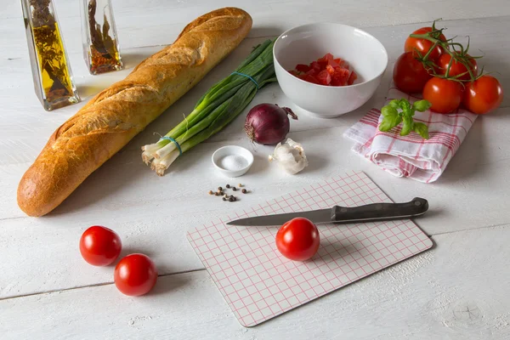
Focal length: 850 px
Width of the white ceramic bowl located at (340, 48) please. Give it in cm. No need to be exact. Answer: 15 cm
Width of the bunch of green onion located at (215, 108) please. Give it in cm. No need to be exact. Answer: 5 cm
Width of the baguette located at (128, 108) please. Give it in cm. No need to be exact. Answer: 7 cm
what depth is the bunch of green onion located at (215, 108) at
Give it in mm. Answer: 1148 mm
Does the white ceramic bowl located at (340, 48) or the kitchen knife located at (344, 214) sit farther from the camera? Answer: the white ceramic bowl
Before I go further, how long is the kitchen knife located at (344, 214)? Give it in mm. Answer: 238 mm
